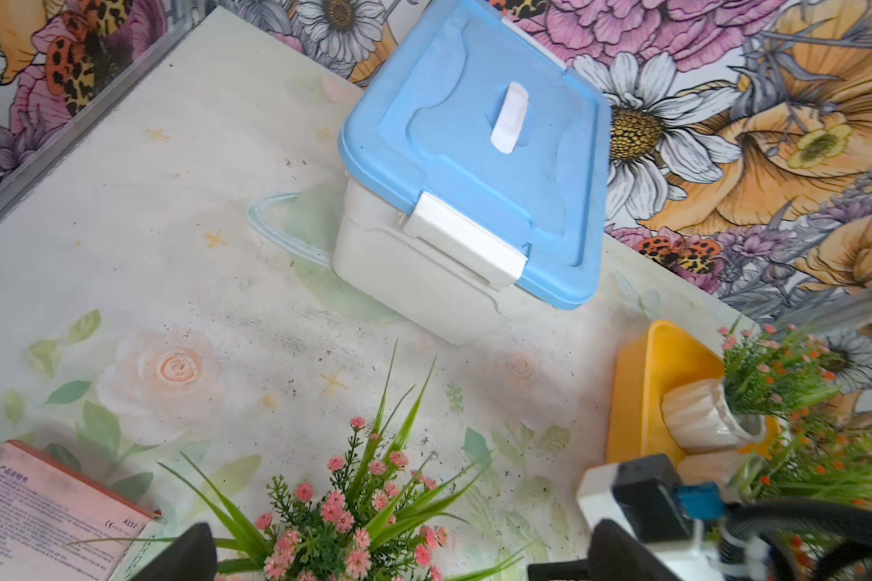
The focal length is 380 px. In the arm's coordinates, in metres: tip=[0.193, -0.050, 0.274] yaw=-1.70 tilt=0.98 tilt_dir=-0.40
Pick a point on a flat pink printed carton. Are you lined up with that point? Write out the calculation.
Flat pink printed carton: at (4, 548)
Spot straight below the gripper: (328, 538)
Gap right in the picture ≈ -0.168 m
Gap up in the picture ≈ -0.006 m
Picture right, in the arm's axes = (cos(yaw), sin(yaw)) = (cos(-1.70), sin(-1.70)) = (-0.129, -0.992)
Picture up, in the arm's axes = (-sin(yaw), cos(yaw)) = (0.992, -0.129)
Move = gap right × picture right + gap up × picture up = -0.168 × (-0.129, -0.992) + (-0.006) × (0.992, -0.129) = (0.016, 0.167) m
New position = tip + move = (0.193, -0.050) + (0.016, 0.167) = (0.209, 0.117) m
Length of the move = √(0.016² + 0.167²) = 0.168 m
Lined up (within 0.02 m)? 0.168 ≥ 0.02, so no
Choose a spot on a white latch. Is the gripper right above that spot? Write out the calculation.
White latch: at (464, 238)
Spot straight below the gripper: (328, 538)
Gap right in the picture ≈ 0.082 m
Gap up in the picture ≈ 0.185 m
Picture right, in the arm's axes = (cos(yaw), sin(yaw)) = (cos(-1.70), sin(-1.70)) = (-0.129, -0.992)
Picture up, in the arm's axes = (-sin(yaw), cos(yaw)) = (0.992, -0.129)
Move = gap right × picture right + gap up × picture up = 0.082 × (-0.129, -0.992) + 0.185 × (0.992, -0.129) = (0.173, -0.105) m
New position = tip + move = (0.193, -0.050) + (0.173, -0.105) = (0.366, -0.155) m
Length of the move = √(0.173² + (-0.105)²) = 0.202 m
Lined up (within 0.02 m)? 0.202 ≥ 0.02, so no
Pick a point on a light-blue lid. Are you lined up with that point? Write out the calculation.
Light-blue lid: at (471, 170)
Spot straight below the gripper: (328, 538)
Gap right in the picture ≈ 0.092 m
Gap up in the picture ≈ 0.252 m
Picture right, in the arm's axes = (cos(yaw), sin(yaw)) = (cos(-1.70), sin(-1.70)) = (-0.129, -0.992)
Picture up, in the arm's axes = (-sin(yaw), cos(yaw)) = (0.992, -0.129)
Move = gap right × picture right + gap up × picture up = 0.092 × (-0.129, -0.992) + 0.252 × (0.992, -0.129) = (0.238, -0.124) m
New position = tip + move = (0.193, -0.050) + (0.238, -0.124) = (0.431, -0.174) m
Length of the move = √(0.238² + (-0.124)²) = 0.268 m
Lined up (within 0.02 m)? 0.268 ≥ 0.02, so no
